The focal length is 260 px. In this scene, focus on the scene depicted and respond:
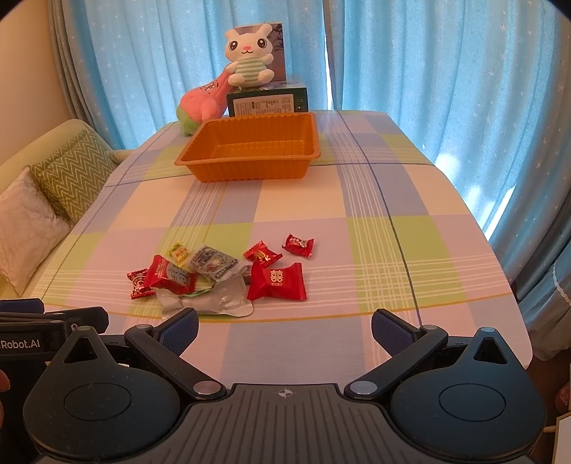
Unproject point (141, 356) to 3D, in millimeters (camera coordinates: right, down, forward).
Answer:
(-45, 35, 70)

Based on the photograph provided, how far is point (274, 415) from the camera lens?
0.048 meters

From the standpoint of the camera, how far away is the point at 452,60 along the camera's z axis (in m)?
0.579

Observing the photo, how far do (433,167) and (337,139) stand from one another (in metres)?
0.243

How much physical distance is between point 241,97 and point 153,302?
0.523 meters

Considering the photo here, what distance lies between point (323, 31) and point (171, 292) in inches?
33.70

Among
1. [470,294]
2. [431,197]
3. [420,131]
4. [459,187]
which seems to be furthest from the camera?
[459,187]

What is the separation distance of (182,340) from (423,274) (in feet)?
1.027

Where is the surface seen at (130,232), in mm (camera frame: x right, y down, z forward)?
(-278, -25, 423)

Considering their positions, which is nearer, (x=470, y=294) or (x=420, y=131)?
(x=470, y=294)

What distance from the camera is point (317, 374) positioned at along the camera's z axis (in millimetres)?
246

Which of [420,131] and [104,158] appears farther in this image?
[104,158]

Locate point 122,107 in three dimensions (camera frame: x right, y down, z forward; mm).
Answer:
(-877, -752, 1110)

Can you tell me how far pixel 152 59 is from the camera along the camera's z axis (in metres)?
0.865

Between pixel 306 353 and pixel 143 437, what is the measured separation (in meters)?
0.244

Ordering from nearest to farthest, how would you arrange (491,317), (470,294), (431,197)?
(491,317), (470,294), (431,197)

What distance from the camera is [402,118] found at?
32.51 inches

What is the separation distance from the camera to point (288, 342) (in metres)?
0.273

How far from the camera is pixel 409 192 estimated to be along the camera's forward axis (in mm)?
448

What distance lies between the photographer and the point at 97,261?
1.242 feet

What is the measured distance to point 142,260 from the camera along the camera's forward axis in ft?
1.227

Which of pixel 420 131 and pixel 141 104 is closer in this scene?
pixel 420 131

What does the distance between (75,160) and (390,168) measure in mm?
1312
